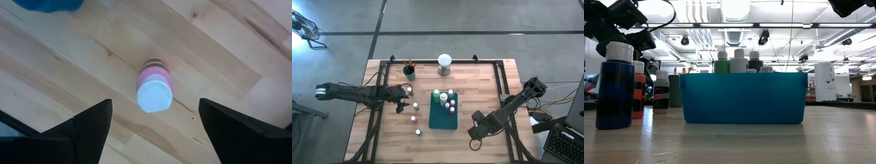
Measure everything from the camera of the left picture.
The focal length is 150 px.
Input: In the image seen by the wrist camera, must the arm shift upward or downward to aim at the pink bottle at [155, 89]?
Output: up
